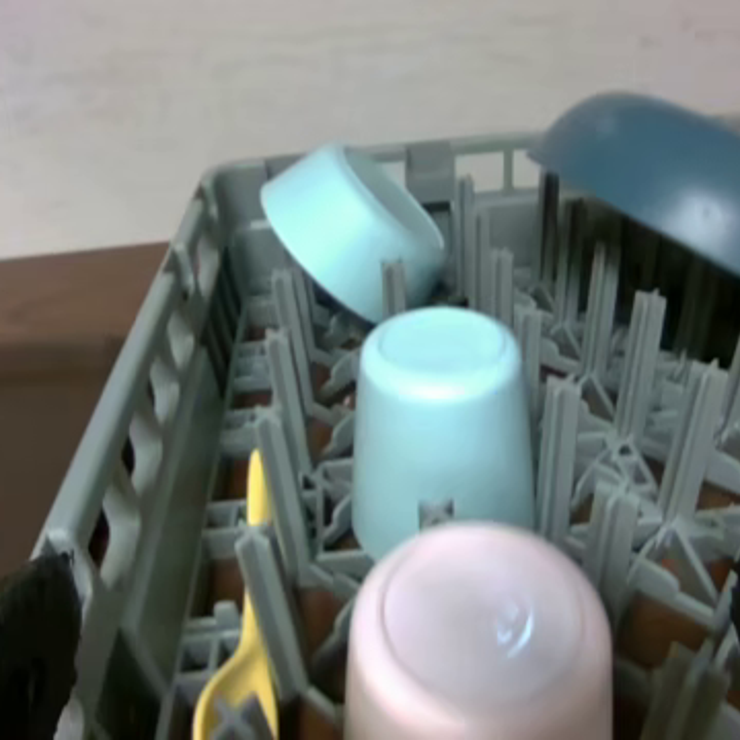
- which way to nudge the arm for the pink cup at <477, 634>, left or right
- It's right for the pink cup at <477, 634>.
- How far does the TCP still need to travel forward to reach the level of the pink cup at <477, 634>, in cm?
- That'd be 3.3cm.
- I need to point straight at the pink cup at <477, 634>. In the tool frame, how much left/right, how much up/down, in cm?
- Go 1.8cm to the right and 3.9cm down.
